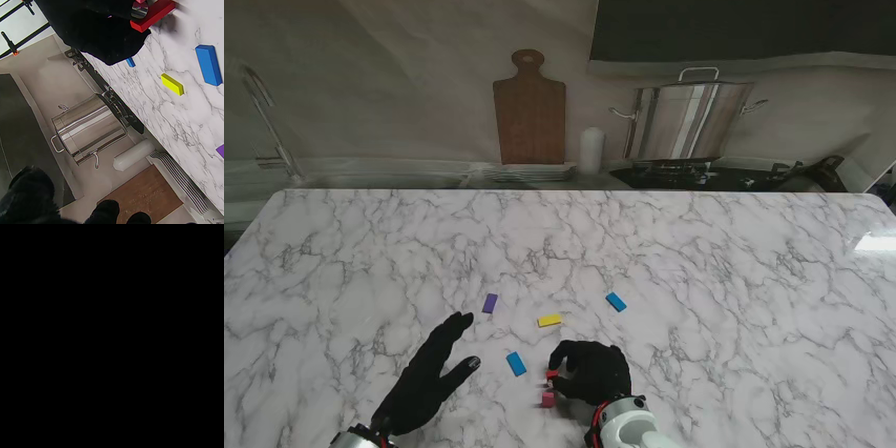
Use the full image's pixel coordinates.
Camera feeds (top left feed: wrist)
- Give me a length estimate for the blue domino at (208, 64). Answer in centimetres. No need to be exact. Digits only.
= 4
- Tell me how far into the scene the yellow domino at (171, 84) sits, measured from the camera. Answer in centimetres. No need to be exact. Digits only.
= 32
- How wide is the blue domino at (208, 64), so I know how far to open the claw, in centimetres? No need to be exact. Digits only.
= 2
- Give me the depth of the blue domino at (208, 64). Answer in centimetres. No need to be exact. Digits only.
= 21
